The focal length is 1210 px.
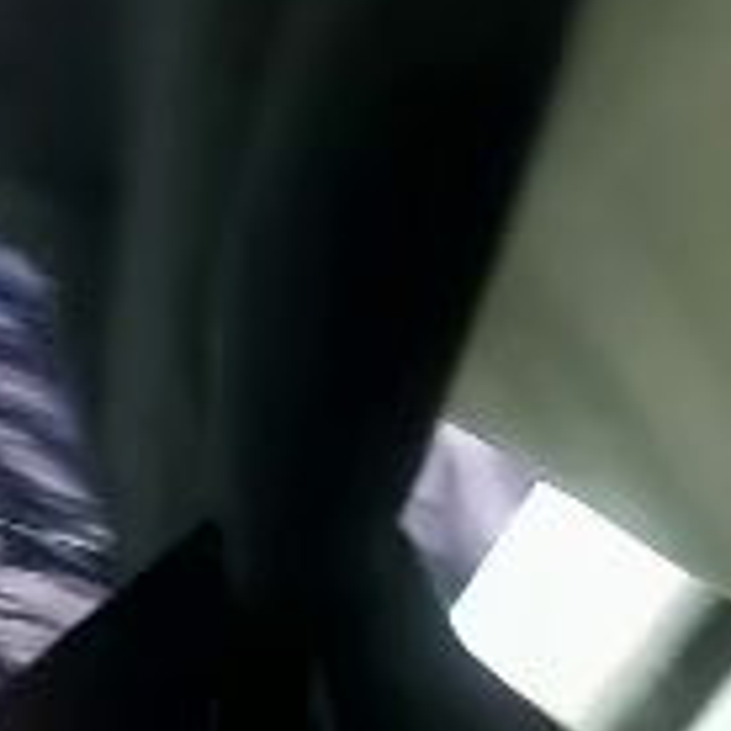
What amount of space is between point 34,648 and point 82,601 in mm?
42

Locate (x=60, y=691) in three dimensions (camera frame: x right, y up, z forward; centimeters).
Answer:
(-2.7, -2.9, 10.7)

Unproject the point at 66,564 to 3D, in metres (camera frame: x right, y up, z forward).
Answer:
(-0.130, -0.087, 0.520)

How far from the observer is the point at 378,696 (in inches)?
4.39

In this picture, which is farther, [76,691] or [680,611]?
[680,611]

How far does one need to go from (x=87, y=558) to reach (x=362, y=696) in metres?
0.424

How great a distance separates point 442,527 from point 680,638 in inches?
3.55

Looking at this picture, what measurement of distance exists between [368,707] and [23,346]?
1.343 ft

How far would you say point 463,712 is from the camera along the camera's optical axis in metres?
0.108

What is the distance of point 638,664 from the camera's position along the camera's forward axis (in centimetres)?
44.6

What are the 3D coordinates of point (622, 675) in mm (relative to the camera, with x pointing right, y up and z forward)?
(92, -112, 449)

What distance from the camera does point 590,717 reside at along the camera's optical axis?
1.501ft

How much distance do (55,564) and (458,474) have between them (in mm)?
190

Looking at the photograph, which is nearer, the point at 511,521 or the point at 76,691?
the point at 76,691

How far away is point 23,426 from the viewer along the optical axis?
505mm

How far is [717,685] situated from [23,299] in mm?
299

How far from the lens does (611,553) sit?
43.8 cm

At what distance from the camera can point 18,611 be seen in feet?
1.764

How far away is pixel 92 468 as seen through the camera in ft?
1.596

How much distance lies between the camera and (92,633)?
4.77 inches
